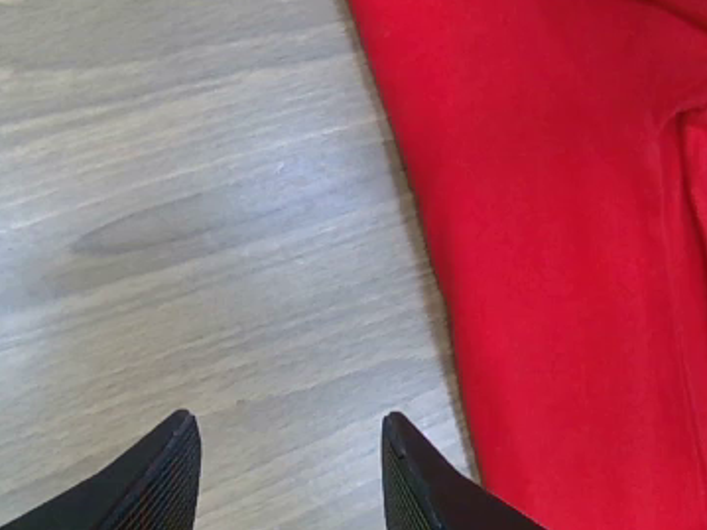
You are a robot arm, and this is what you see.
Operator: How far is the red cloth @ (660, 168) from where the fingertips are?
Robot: About 22.8 centimeters.
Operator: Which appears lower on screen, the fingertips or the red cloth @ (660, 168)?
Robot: The fingertips.
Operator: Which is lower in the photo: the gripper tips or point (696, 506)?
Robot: Point (696, 506).
